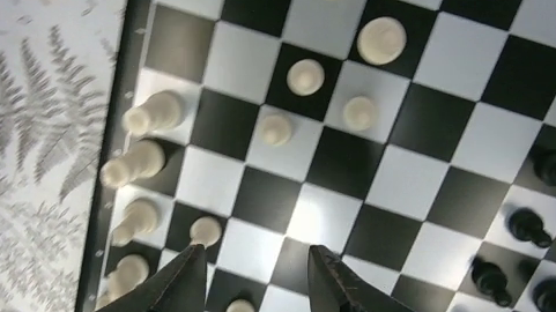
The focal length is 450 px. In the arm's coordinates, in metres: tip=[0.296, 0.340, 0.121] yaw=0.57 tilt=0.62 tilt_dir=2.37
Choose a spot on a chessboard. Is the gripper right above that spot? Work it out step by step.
Chessboard: pixel (504, 9)
Spot straight below the gripper: (284, 191)
Gap right in the image ≈ 0.098 m
Gap up in the image ≈ 0.086 m
Image right, in the arm's axes = (cos(yaw), sin(yaw)) = (cos(0.57), sin(0.57)) = (0.842, 0.540)
Image up, in the arm's axes = (-sin(yaw), cos(yaw)) = (-0.540, 0.842)
Move = gap right × image right + gap up × image up = 0.098 × (0.842, 0.540) + 0.086 × (-0.540, 0.842) = (0.036, 0.125) m
New position = tip + move = (0.296, 0.340) + (0.036, 0.125) = (0.332, 0.465) m
Length of the move = √(0.036² + 0.125²) = 0.130 m
Lined up (within 0.02 m)? 0.130 ≥ 0.02, so no
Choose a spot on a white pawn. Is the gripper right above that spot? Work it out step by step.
White pawn: pixel (142, 161)
Spot straight below the gripper: (284, 191)
Gap right in the image ≈ -0.068 m
Gap up in the image ≈ 0.018 m
Image right, in the arm's axes = (cos(yaw), sin(yaw)) = (cos(0.57), sin(0.57)) = (0.842, 0.540)
Image up, in the arm's axes = (-sin(yaw), cos(yaw)) = (-0.540, 0.842)
Move = gap right × image right + gap up × image up = -0.068 × (0.842, 0.540) + 0.018 × (-0.540, 0.842) = (-0.067, -0.022) m
New position = tip + move = (0.296, 0.340) + (-0.067, -0.022) = (0.229, 0.318) m
Length of the move = √((-0.067)² + (-0.022)²) = 0.071 m
Lined up (within 0.02 m)? 0.071 ≥ 0.02, so no
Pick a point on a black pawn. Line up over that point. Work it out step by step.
Black pawn: pixel (525, 223)
Spot straight below the gripper: (284, 191)
Gap right in the image ≈ 0.119 m
Gap up in the image ≈ -0.012 m
Image right, in the arm's axes = (cos(yaw), sin(yaw)) = (cos(0.57), sin(0.57)) = (0.842, 0.540)
Image up, in the arm's axes = (-sin(yaw), cos(yaw)) = (-0.540, 0.842)
Move = gap right × image right + gap up × image up = 0.119 × (0.842, 0.540) + (-0.012) × (-0.540, 0.842) = (0.107, 0.054) m
New position = tip + move = (0.296, 0.340) + (0.107, 0.054) = (0.403, 0.394) m
Length of the move = √(0.107² + 0.054²) = 0.120 m
Lined up to begin with (within 0.02 m)? 0.120 ≥ 0.02, so no
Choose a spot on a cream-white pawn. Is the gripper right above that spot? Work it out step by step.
Cream-white pawn: pixel (140, 213)
Spot straight below the gripper: (284, 191)
Gap right in the image ≈ -0.077 m
Gap up in the image ≈ -0.012 m
Image right, in the arm's axes = (cos(yaw), sin(yaw)) = (cos(0.57), sin(0.57)) = (0.842, 0.540)
Image up, in the arm's axes = (-sin(yaw), cos(yaw)) = (-0.540, 0.842)
Move = gap right × image right + gap up × image up = -0.077 × (0.842, 0.540) + (-0.012) × (-0.540, 0.842) = (-0.058, -0.052) m
New position = tip + move = (0.296, 0.340) + (-0.058, -0.052) = (0.238, 0.288) m
Length of the move = √((-0.058)² + (-0.052)²) = 0.078 m
Lined up (within 0.02 m)? 0.078 ≥ 0.02, so no
